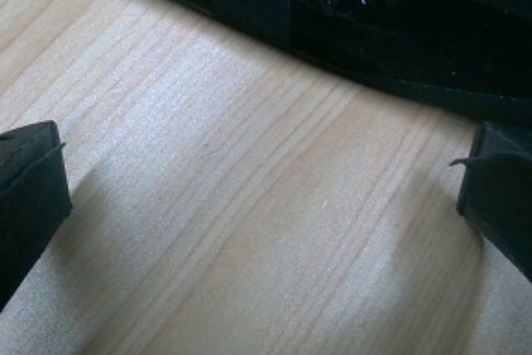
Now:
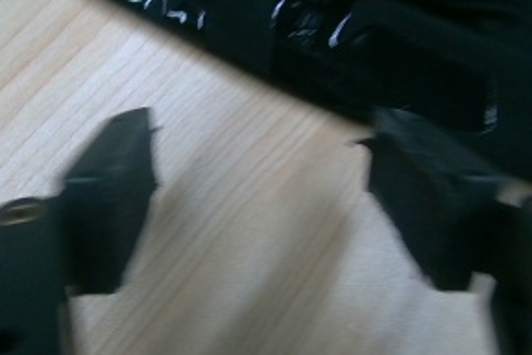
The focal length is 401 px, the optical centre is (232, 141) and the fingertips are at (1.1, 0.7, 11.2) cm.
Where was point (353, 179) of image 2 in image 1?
[392, 163]
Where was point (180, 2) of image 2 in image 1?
out of view
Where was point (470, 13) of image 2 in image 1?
out of view
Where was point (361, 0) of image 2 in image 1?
out of view
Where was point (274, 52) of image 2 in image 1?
[292, 16]
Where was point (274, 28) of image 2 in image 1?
out of view
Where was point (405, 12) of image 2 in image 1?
out of view
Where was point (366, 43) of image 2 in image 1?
out of view
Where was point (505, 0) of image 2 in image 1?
out of view
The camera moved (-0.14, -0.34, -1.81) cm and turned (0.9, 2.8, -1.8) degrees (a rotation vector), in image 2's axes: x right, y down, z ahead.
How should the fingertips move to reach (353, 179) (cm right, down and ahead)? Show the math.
Match in image 1: (392, 163)
Lens distortion: small
Without the rotation = (392, 163) rotated by (-0.9, -2.8, 1.8) degrees = (369, 174)
Disparity in x = 369 - 353 = 16 px
Pixels from centre = 369 - 232 = 137 px
Depth = (focal length · move right - pixels from centre · move ahead) / disparity = (401 · (-0.14) - 137 · (-1.81)) / 16 = (-56.14 - (-247.97)) / 16 = 191.83 / 16 = 12.0 cm
Right of the camera = (x - centre x) · depth / focal length = (353 - 232) · 12.0 / 401 = 3.6 cm
Down from the camera = (y - centre y) · depth / focal length = (179 - 141) · 12.0 / 401 = 1.1 cm
From the fingertips = (right, down, depth) - fingertips = (3.6, 1.1, 12.0) - (1.1, 0.7, 11.2) = (2.5, 0.4, 0.8) cm
Is that point where the fingertips would close? maybe
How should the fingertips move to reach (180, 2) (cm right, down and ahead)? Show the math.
Match in image 1: out of view, so can't triangulate
Estimated depth ≈ 13.3 cm
Right of the camera = (x - centre x) · depth / focal length = (180 - 232) · 13.3 / 401 = -1.7 cm
Down from the camera = (y - centre y) · depth / focal length = (2 - 141) · 13.3 / 401 = -4.6 cm
From the fingertips = (right, down, depth) - fingertips = (-1.7, -4.6, 13.3) - (1.1, 0.7, 11.2) = (-2.8, -5.3, 2.1) cm
Is that point where the fingertips would close? no
